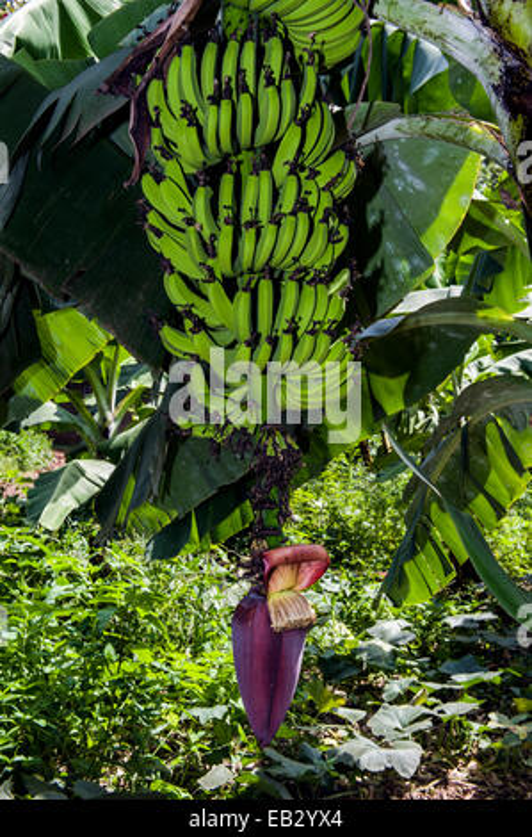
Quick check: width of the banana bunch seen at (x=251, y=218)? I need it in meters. 0.35 m
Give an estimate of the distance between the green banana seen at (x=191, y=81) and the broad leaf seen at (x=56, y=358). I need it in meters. 1.42 m
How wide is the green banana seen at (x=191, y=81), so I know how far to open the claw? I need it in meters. 0.03 m
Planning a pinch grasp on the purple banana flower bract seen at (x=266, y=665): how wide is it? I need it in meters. 0.11 m
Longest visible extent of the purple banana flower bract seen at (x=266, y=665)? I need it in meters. 0.25 m
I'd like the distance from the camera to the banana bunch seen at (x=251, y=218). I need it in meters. 1.96 m
